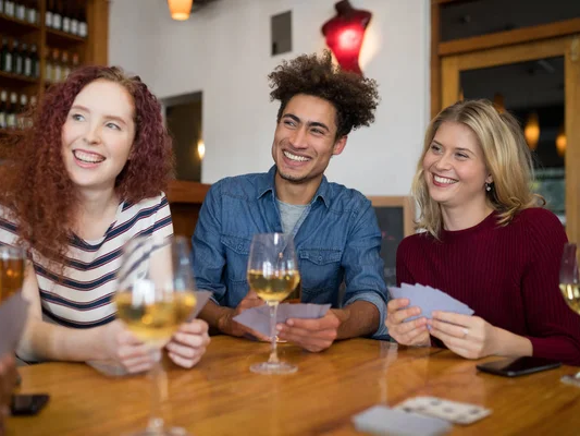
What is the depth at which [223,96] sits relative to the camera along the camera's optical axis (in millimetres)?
4808

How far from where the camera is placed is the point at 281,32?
4453 mm

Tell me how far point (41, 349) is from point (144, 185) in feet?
1.93

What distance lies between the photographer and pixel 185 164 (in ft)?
24.4

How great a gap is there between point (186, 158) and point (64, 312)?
6289 mm

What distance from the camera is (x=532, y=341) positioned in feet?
4.07

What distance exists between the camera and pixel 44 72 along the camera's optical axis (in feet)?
14.9

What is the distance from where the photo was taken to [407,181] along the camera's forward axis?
381 centimetres

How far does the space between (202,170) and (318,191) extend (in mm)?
3108

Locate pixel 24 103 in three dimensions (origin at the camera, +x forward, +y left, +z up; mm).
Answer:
(4487, 2077, 898)

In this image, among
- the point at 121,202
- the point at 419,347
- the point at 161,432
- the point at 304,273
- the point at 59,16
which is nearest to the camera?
the point at 161,432

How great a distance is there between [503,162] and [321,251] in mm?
609

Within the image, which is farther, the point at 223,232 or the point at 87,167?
the point at 223,232

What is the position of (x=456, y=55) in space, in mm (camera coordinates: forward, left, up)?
(3750, -1075, 1051)

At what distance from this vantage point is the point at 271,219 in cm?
193

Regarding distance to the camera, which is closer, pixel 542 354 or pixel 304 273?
pixel 542 354

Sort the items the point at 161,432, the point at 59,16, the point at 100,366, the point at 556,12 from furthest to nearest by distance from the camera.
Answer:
the point at 59,16, the point at 556,12, the point at 100,366, the point at 161,432

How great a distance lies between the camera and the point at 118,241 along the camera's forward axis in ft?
4.68

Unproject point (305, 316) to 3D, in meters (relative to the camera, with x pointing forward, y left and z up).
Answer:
(1.13, -0.03, -0.19)

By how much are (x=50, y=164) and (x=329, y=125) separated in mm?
948

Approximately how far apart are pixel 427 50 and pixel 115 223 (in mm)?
2901

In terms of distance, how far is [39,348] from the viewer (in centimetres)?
107

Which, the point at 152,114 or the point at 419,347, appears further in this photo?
the point at 152,114
